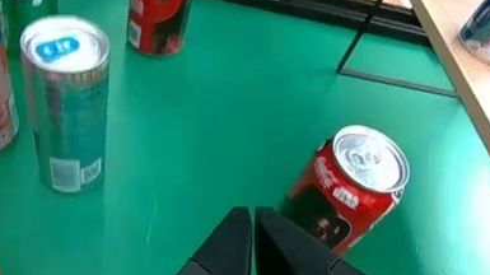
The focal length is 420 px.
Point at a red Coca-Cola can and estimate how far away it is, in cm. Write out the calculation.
Location: (345, 194)
Opposite edges: (313, 159), (387, 213)
Apparent size = sqrt((387 - 313)^2 + (213 - 159)^2) = 92 px
True size: about 5.8 cm
Distance = focal length * true size / apparent size = 420 * 5.8 / 92 = 26.5 cm
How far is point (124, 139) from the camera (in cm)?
38.8
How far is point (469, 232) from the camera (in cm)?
41.7
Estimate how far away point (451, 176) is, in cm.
46.5
